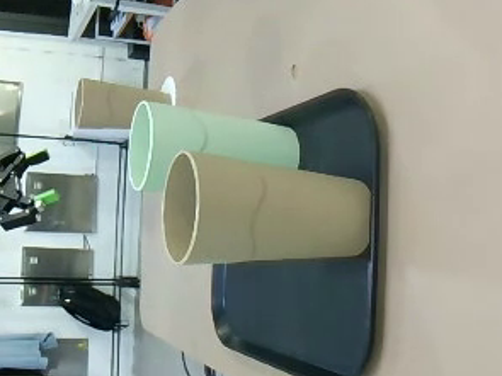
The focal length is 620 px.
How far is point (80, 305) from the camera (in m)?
4.07
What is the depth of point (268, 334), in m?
0.66
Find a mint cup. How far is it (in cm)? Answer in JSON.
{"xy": [164, 130], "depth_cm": 54.5}
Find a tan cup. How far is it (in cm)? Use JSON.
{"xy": [228, 210], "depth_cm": 43.1}
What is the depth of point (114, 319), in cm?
415.9
